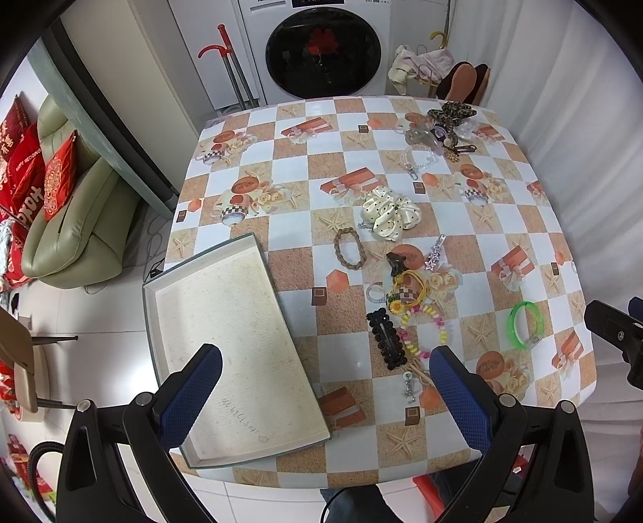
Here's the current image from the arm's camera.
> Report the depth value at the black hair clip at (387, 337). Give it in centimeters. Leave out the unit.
30.6
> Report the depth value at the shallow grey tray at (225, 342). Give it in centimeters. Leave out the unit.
31.6
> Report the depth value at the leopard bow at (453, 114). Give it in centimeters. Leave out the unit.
41.6
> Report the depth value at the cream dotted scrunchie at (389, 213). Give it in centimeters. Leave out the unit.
31.7
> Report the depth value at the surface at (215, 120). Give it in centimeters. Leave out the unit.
49.8
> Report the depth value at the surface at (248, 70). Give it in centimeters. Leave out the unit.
76.8
